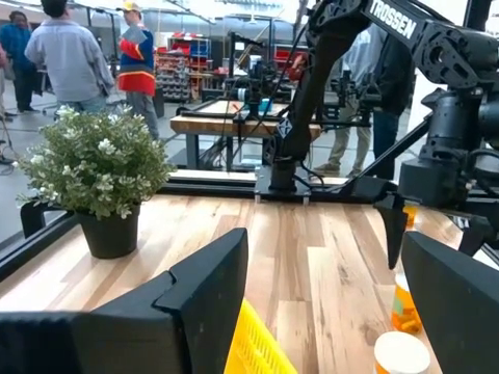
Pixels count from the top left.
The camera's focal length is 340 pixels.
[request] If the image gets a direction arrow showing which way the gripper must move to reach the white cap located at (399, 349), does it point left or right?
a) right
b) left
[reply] a
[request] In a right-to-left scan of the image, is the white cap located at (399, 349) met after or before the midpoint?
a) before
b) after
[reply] a
